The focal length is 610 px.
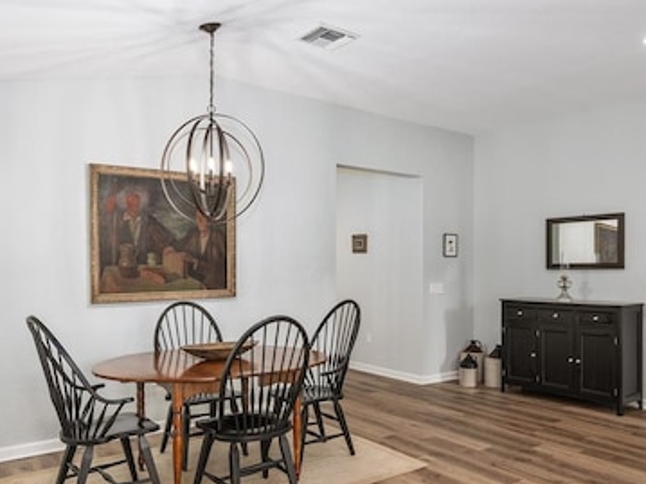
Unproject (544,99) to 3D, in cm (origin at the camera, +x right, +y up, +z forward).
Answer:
(197, 126, 538)

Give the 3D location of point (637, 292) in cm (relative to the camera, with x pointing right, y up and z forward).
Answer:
(280, -45, 525)

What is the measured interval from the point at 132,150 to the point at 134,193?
0.33 meters

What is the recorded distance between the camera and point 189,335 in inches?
193

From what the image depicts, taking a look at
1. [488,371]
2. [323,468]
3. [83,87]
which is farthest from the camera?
[488,371]

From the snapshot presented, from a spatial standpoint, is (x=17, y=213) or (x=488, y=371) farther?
(x=488, y=371)

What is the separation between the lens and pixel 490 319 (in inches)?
260

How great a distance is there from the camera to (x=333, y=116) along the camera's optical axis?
575 centimetres

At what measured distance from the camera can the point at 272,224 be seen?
5.33 meters

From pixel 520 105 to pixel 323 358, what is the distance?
10.6 ft

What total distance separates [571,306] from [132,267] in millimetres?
3644

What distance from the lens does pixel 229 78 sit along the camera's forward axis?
5.01 meters

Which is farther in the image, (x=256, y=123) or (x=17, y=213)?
(x=256, y=123)

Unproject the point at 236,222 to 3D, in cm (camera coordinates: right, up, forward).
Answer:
(-70, 16, 512)

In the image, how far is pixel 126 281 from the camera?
4596mm

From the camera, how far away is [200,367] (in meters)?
3.42

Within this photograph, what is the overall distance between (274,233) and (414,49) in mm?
2009

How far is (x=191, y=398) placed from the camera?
4019 millimetres

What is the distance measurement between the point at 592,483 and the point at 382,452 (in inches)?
52.5

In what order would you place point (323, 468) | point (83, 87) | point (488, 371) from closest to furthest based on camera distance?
1. point (323, 468)
2. point (83, 87)
3. point (488, 371)

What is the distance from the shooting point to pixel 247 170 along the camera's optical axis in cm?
519

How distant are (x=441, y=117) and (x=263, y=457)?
12.4ft
